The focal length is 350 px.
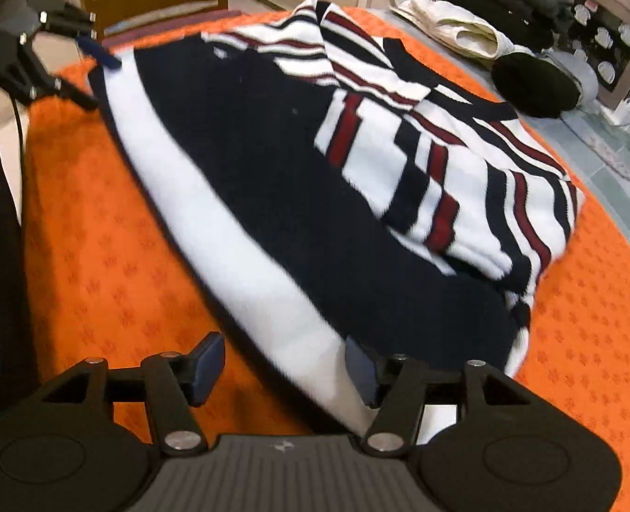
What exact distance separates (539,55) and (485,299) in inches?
20.91

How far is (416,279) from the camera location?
0.200 meters

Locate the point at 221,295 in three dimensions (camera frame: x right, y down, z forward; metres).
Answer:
(-0.051, 0.021, 0.183)

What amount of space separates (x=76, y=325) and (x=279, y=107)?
0.211 m

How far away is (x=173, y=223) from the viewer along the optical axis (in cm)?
20.5

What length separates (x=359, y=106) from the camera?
0.273 meters

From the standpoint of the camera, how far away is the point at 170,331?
0.613 feet

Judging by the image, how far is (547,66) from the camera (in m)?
0.368

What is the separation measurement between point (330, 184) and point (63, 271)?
19.5 centimetres

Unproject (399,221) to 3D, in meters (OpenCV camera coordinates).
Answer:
(0.057, -0.023, 0.227)

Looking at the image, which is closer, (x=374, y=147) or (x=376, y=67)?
(x=374, y=147)

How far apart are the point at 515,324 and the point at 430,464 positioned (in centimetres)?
18.4

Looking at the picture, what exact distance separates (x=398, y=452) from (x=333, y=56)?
413mm

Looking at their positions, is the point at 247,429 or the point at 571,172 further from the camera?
the point at 571,172

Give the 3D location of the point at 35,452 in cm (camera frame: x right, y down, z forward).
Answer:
(-5.0, 3.6, 3.9)

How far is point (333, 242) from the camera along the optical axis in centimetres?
20.2

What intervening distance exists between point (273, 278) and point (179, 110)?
0.557 feet

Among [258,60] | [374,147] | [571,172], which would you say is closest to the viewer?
[374,147]

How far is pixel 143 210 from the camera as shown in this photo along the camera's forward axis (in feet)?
0.748

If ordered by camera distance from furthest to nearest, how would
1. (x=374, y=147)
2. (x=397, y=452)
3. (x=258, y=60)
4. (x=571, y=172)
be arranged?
(x=571, y=172) → (x=258, y=60) → (x=374, y=147) → (x=397, y=452)

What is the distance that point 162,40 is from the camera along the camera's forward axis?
38.7 cm

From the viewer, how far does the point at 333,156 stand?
238 millimetres

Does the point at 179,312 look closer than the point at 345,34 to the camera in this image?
Yes
